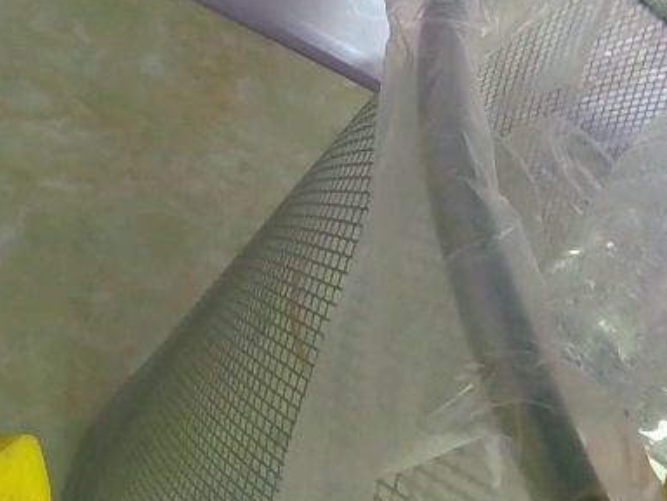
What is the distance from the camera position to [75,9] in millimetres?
446

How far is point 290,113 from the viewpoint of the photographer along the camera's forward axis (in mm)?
531

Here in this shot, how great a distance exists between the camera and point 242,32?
54.2 cm

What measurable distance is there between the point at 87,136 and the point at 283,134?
0.155 m

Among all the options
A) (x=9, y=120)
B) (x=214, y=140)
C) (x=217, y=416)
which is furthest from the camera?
(x=214, y=140)

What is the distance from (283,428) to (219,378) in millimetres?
40

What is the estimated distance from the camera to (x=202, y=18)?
0.520 meters

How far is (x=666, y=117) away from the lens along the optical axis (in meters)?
0.240

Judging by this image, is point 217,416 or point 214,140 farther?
point 214,140

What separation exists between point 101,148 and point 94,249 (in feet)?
0.227

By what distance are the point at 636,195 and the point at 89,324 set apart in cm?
26.6

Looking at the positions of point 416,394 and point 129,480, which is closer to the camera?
point 416,394

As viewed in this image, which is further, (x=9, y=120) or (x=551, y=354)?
(x=9, y=120)

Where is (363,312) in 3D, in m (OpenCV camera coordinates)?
(0.006, 0.012, 0.131)

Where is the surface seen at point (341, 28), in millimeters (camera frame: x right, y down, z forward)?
(7, -193, 586)

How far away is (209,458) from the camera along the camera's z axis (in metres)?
0.191

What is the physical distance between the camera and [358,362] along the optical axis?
131 millimetres

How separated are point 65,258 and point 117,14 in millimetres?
197

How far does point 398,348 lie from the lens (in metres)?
0.120

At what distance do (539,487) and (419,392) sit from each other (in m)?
0.028

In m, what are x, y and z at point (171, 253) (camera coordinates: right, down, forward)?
(-0.096, 0.001, 0.405)

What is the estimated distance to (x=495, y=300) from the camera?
0.101m

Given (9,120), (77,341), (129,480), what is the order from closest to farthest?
(129,480) → (77,341) → (9,120)
